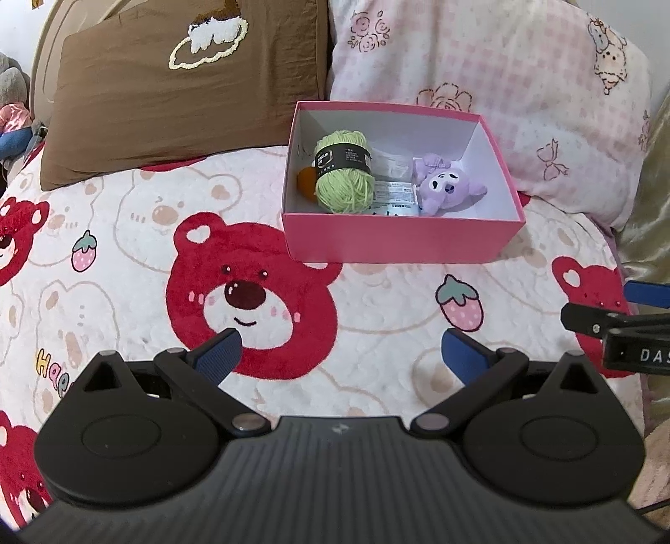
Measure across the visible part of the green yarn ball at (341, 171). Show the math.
Physical size: about 7.1 cm
Edge pixels: (315, 172), (370, 171)
Apparent size = sqrt((370 - 315)^2 + (172 - 171)^2) = 55 px
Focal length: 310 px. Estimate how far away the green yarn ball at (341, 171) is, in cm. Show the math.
Distance from the camera = focal length * physical size / apparent size = 310 * 7.1 / 55 = 40.0 cm
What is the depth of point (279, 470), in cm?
4.7
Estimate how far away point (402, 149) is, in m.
0.483
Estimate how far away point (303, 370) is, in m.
0.330
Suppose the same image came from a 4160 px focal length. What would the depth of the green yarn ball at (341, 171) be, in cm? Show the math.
Distance from the camera = focal length * physical size / apparent size = 4160 * 7.1 / 55 = 537.0 cm
